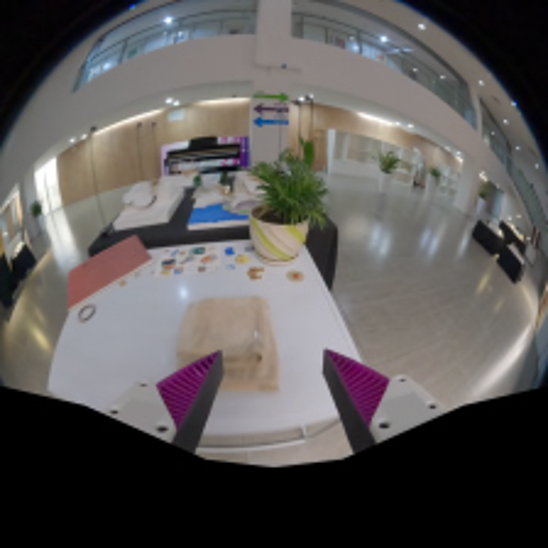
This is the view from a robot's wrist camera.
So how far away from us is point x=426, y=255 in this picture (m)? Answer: ~2.327 m
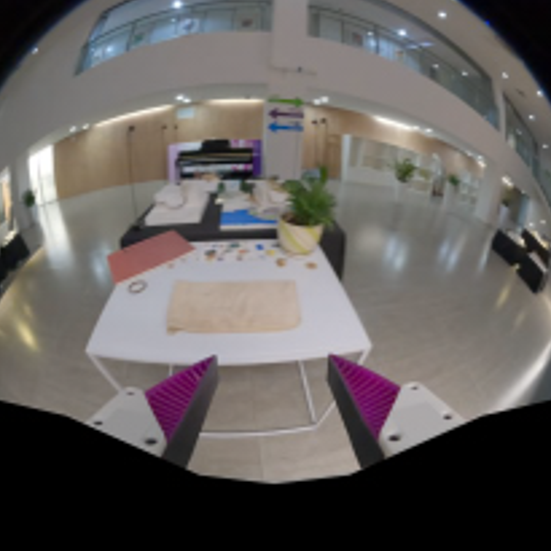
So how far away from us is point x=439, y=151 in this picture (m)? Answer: ~5.442 m
